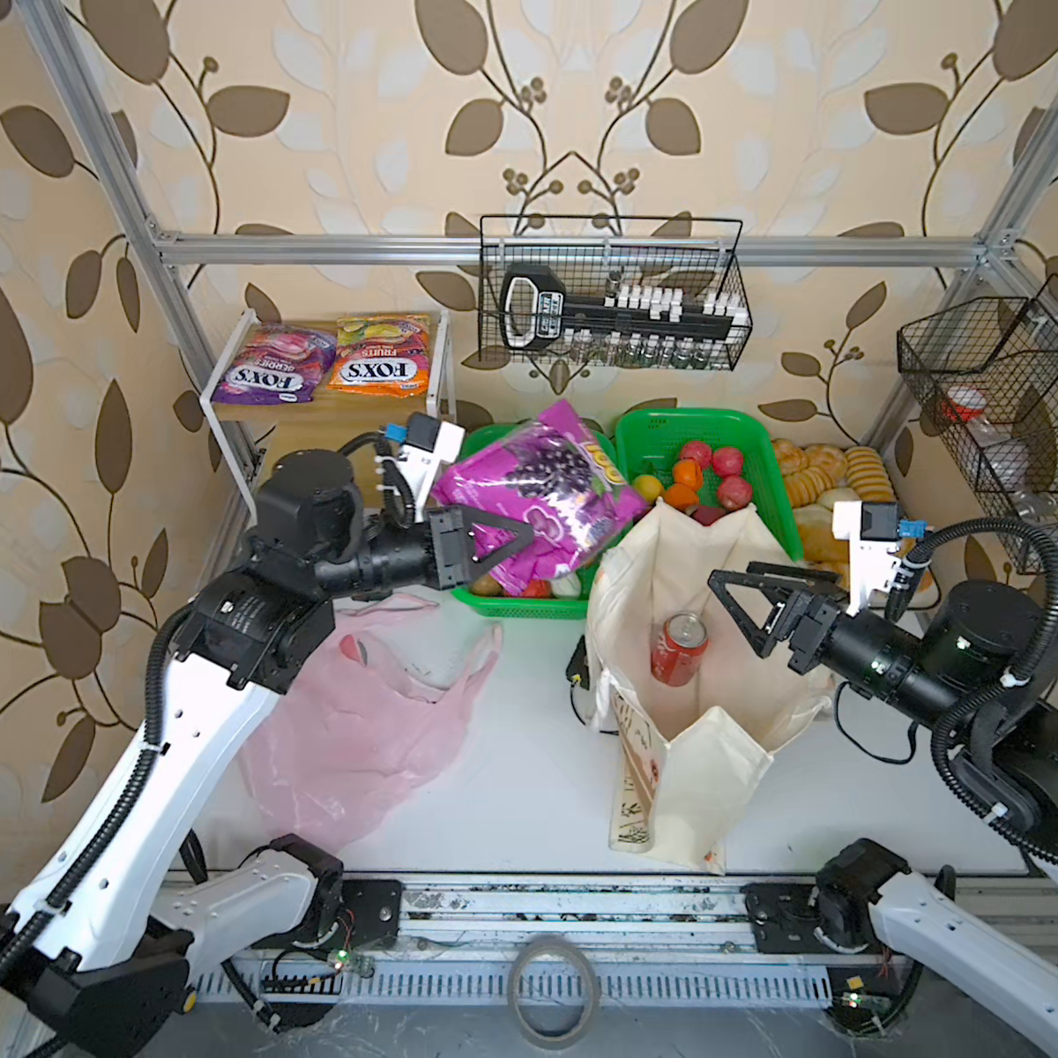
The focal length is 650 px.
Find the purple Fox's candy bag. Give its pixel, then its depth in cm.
(267, 365), 84.4 cm
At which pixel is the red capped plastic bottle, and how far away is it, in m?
(966, 404), 0.817 m
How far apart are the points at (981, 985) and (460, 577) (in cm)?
55.5
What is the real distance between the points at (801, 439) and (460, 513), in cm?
91.5
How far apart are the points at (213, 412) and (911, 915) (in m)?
0.926
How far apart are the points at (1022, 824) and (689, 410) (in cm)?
85.7
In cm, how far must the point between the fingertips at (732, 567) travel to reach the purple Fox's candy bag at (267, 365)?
62.9
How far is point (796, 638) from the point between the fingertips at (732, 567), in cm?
8.1
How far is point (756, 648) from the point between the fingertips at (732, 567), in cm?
9.7
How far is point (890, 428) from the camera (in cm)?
116.9
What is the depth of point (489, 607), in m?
0.973
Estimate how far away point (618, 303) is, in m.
0.839
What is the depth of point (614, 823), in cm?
81.9
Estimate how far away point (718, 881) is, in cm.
77.9
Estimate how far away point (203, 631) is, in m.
0.442
